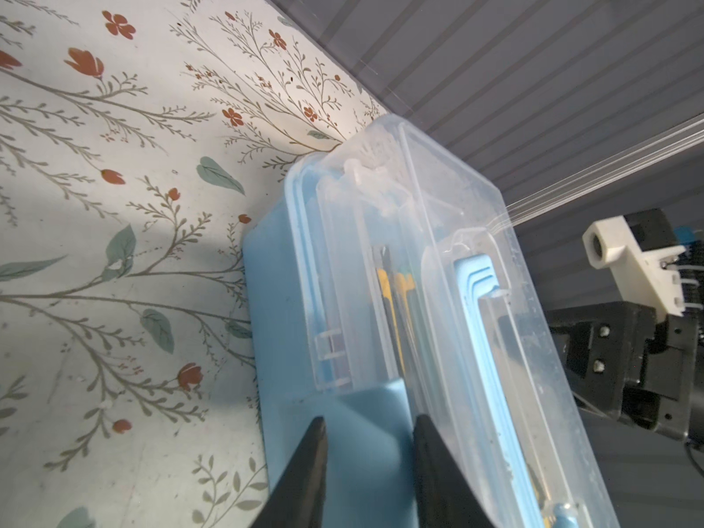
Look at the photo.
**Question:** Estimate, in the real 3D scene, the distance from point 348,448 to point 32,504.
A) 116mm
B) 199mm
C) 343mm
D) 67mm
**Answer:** A

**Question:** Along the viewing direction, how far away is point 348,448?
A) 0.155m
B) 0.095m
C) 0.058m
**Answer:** B

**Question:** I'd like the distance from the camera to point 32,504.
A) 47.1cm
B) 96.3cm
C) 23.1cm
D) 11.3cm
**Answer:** D

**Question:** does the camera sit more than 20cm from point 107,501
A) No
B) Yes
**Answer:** A

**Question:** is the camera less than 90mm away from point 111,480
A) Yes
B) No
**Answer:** B

